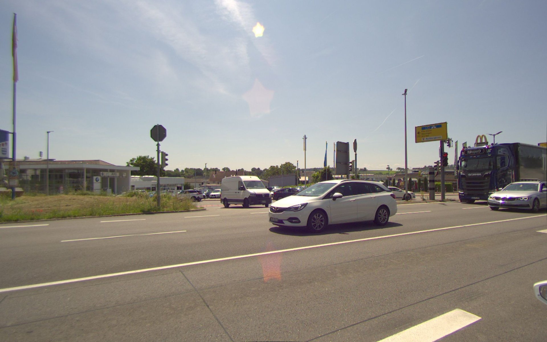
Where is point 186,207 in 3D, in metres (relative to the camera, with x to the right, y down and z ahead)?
(-5.25, 1.93, 16.46)

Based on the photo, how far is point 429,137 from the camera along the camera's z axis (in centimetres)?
2389

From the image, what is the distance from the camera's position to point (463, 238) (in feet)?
21.7

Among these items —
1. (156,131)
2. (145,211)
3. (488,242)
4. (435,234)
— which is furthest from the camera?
(156,131)

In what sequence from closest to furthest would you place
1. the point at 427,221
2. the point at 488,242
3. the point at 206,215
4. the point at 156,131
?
the point at 488,242 < the point at 427,221 < the point at 206,215 < the point at 156,131

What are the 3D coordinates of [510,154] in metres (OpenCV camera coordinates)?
(16.28, -1.26, 19.46)

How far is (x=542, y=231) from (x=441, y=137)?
17.4 meters

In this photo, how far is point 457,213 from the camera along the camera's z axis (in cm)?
1194

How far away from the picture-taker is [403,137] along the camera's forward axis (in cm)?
2322

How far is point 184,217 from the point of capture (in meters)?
10.7

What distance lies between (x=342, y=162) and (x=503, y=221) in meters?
16.0

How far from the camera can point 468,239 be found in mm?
6490

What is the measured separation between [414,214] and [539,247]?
18.4ft

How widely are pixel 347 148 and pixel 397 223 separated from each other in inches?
678

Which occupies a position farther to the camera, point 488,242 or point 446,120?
point 446,120

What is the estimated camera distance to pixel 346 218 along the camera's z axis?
848cm

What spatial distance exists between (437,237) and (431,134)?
20.0m

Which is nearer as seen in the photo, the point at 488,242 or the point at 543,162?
the point at 488,242

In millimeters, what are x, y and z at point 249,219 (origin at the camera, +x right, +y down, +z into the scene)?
(-959, 1644, 10413)

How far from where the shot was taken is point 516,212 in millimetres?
12256

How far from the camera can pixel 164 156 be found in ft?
52.6

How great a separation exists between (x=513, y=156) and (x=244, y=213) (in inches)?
766

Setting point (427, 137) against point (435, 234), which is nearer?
point (435, 234)
